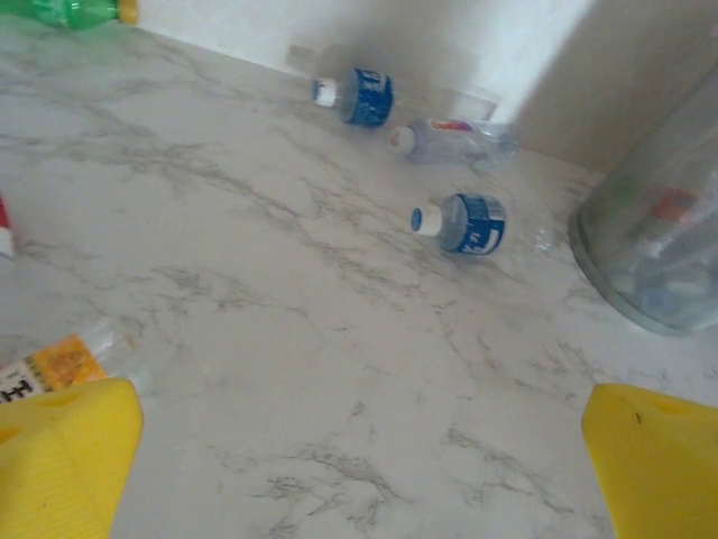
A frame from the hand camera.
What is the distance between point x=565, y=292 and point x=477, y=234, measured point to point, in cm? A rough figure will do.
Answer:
Approximately 16 centimetres.
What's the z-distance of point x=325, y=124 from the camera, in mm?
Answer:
I'd say 541 millimetres.
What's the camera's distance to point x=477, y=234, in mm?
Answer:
Point x=477, y=234 sits about 447 millimetres away.
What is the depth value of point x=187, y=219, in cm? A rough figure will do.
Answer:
Approximately 40 centimetres.
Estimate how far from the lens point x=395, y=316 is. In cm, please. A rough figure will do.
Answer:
42 centimetres from the camera.
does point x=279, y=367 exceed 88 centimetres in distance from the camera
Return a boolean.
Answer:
false
